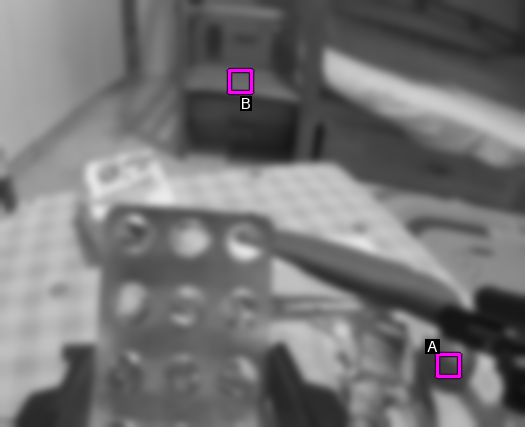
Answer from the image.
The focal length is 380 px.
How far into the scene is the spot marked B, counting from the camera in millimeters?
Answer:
Approximately 1365mm.
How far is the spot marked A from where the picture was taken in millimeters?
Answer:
Approximately 202mm.
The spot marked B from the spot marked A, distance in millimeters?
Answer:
Approximately 1316mm.
